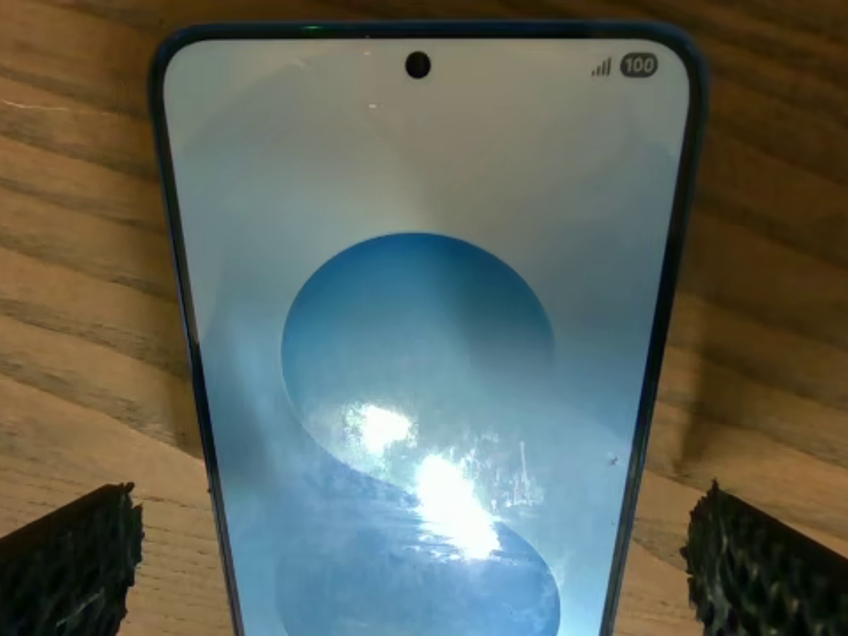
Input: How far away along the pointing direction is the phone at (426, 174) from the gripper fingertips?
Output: 0.012 m.
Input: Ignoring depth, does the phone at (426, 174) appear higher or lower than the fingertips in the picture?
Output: Higher.
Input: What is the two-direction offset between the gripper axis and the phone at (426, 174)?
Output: 0.002 m right, 0.055 m up.
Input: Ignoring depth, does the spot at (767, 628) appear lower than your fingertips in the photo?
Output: Yes.
